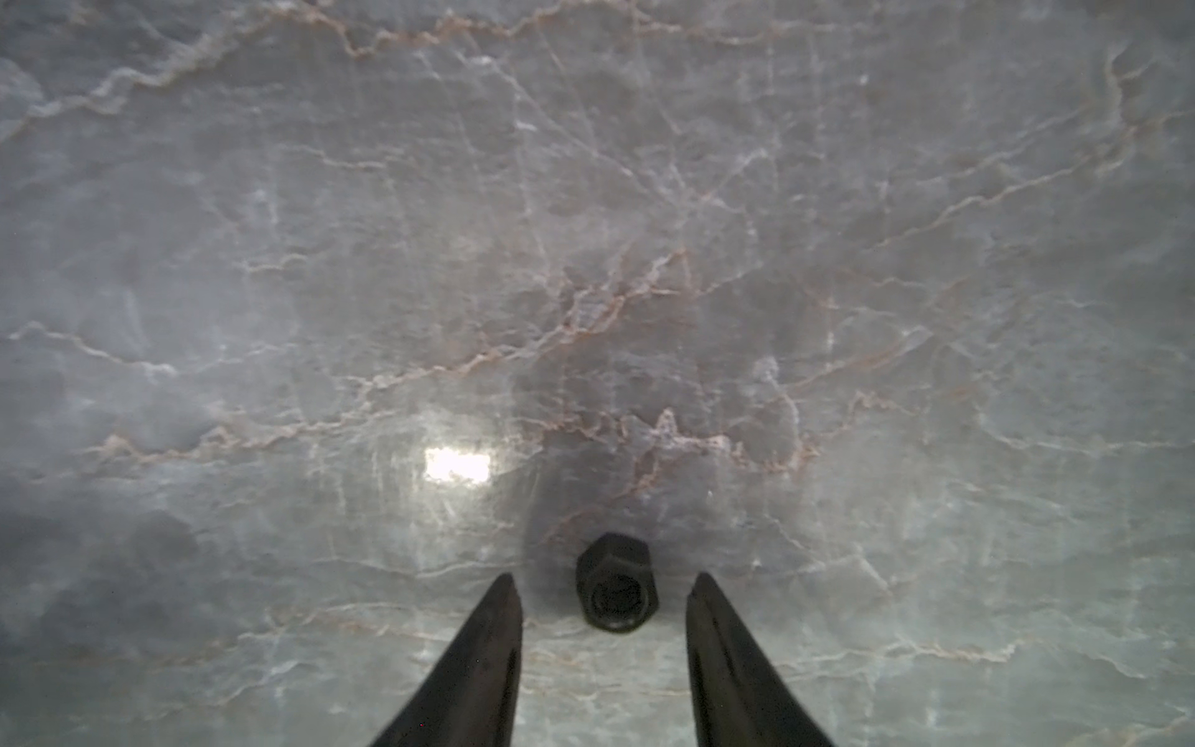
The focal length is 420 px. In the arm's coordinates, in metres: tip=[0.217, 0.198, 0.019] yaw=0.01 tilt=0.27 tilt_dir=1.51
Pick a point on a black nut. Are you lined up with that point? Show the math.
Black nut: at (616, 584)
Spot straight below the gripper: (600, 604)
Error right in the picture ≈ 0.004 m
Error up in the picture ≈ 0.002 m
Picture right, in the arm's axes = (cos(yaw), sin(yaw)) = (cos(0.01), sin(0.01)) = (1.000, 0.010)
Picture up, in the arm's axes = (-sin(yaw), cos(yaw)) = (-0.010, 1.000)
Move = error right * picture right + error up * picture up = 0.004 * (1.000, 0.010) + 0.002 * (-0.010, 1.000) = (0.004, 0.002) m
Target = tip + move = (0.217, 0.198) + (0.004, 0.002) = (0.221, 0.200) m
Length of the move = sqrt(0.004^2 + 0.002^2) = 0.004 m
Lined up (within 0.02 m)? 0.004 < 0.02, so yes
